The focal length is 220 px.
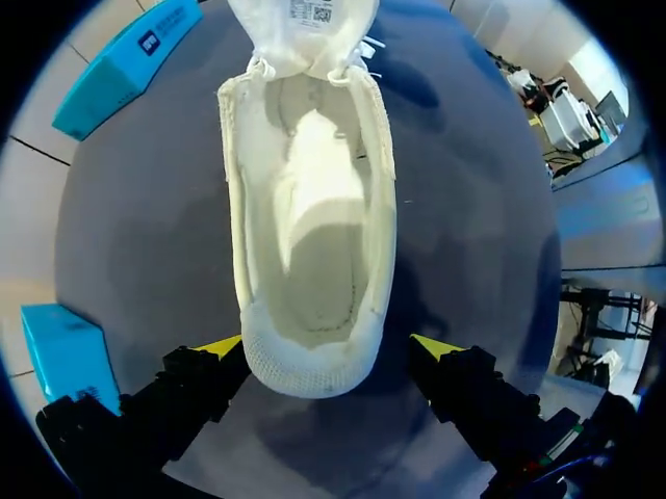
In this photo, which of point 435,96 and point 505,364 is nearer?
point 505,364

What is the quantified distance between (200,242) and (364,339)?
0.175 m

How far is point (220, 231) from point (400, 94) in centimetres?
23.4

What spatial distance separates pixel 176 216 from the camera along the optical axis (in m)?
0.181

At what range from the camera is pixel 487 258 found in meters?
0.171

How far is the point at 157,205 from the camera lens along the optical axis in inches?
7.18

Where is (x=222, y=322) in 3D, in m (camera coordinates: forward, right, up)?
(0.173, -0.097, -0.061)

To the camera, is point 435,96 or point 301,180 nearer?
point 301,180

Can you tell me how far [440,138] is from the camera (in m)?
0.181

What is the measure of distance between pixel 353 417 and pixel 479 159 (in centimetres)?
28.9

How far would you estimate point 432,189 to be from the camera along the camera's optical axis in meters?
0.177

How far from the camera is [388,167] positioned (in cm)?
8.1

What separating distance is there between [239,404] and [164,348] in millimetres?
101

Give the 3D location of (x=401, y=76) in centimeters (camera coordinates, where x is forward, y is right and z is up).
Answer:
(18.8, 8.4, 21.3)

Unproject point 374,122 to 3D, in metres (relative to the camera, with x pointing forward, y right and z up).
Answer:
(0.078, 0.018, 0.055)

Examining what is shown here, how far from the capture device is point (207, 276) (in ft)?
0.578

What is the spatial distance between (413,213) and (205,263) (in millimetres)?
189

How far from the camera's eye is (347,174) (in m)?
0.160

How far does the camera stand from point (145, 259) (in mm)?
179

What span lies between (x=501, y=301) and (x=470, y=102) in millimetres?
240
